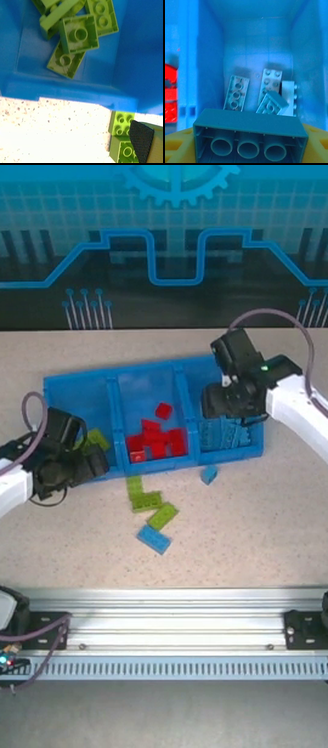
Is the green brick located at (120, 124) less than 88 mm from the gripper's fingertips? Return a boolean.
False
